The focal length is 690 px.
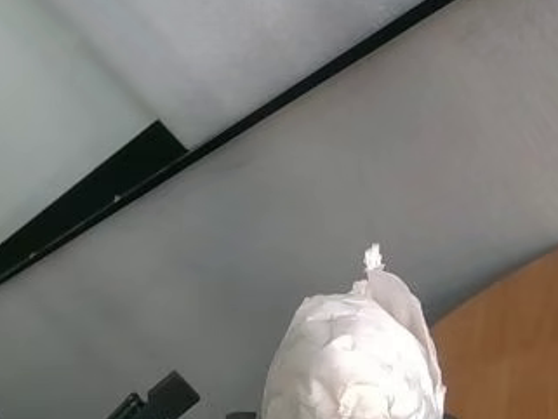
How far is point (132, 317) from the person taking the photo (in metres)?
1.122

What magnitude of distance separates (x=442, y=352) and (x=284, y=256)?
26.7cm

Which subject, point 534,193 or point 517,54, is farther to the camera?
point 534,193

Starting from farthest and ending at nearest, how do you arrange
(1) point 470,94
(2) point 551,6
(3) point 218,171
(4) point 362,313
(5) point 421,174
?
(3) point 218,171, (5) point 421,174, (1) point 470,94, (2) point 551,6, (4) point 362,313

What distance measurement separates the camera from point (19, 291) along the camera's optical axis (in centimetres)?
127.1

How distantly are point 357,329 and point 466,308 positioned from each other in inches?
20.14

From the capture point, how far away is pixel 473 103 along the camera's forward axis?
0.553 meters

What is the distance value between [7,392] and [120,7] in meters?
1.485

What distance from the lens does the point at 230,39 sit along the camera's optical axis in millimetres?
601

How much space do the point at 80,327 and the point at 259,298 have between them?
50.7 centimetres

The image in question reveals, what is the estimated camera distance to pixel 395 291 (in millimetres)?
152

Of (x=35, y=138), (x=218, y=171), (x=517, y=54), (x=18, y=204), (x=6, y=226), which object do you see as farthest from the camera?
(x=6, y=226)

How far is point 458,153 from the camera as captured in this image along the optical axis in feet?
1.953

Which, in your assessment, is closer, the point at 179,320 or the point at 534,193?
the point at 534,193

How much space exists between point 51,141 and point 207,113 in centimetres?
28.5

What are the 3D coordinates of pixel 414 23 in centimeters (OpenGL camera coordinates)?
(9.8, 13.3, -50.2)

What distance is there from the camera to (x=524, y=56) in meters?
0.508

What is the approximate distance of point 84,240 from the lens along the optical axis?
1.010 metres

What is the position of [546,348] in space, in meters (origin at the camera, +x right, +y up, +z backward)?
(0.203, -0.106, -0.509)

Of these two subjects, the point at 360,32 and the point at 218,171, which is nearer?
the point at 360,32

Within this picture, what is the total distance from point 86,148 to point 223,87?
0.897 ft

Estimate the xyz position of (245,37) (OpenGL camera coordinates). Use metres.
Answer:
(-0.028, 0.144, -0.591)

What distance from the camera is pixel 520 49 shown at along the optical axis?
19.88 inches
